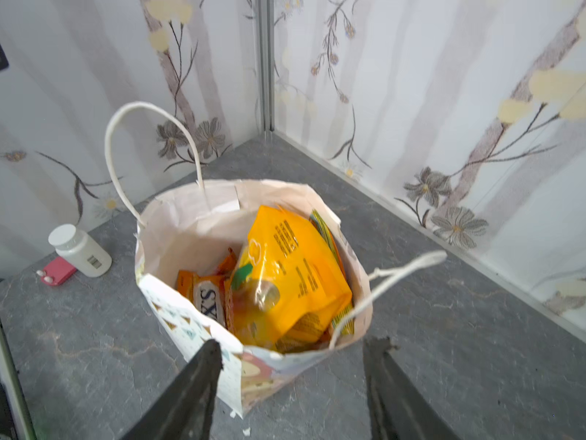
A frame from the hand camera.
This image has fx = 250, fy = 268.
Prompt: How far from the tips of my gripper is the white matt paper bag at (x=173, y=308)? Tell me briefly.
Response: Around 15.0 centimeters, I'd say.

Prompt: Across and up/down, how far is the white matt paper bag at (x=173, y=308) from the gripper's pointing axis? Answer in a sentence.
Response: It's 9.5 centimeters left and 7.3 centimeters down in the gripper's frame.

